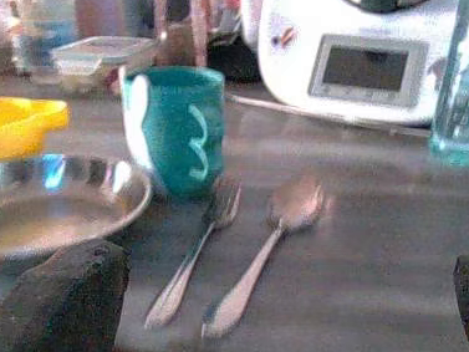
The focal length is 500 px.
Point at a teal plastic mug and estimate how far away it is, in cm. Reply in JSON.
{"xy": [173, 105], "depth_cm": 36.3}
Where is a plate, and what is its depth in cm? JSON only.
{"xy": [15, 209], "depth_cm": 37.8}
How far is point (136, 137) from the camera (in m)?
0.386
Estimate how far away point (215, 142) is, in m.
0.385
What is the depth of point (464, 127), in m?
0.482
